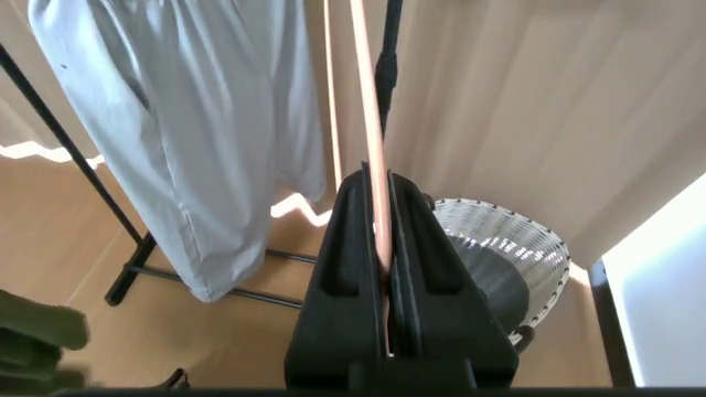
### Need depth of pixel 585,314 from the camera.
About 1128 mm from the camera.

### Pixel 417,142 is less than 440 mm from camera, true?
Nope

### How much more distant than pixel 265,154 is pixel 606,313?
It's 359 mm deeper.

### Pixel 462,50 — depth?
Somewhere near 764 mm.

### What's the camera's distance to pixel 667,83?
It's 748 mm away.

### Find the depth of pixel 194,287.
816 mm.

